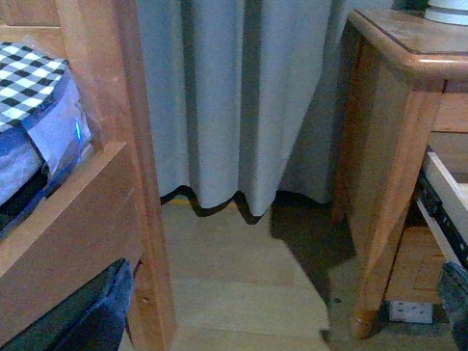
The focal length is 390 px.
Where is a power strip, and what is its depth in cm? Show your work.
Position in the image: (402, 311)
Edge pixels: (389, 311), (431, 313)
Apparent size = sqrt((431 - 389)^2 + (313 - 311)^2) = 42 px
Actual size: about 7.7 cm
Distance = focal length * actual size / apparent size = 390 * 7.7 / 42 = 71.5 cm
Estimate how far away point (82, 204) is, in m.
0.339
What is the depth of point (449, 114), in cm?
44.9
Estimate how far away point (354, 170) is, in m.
0.711
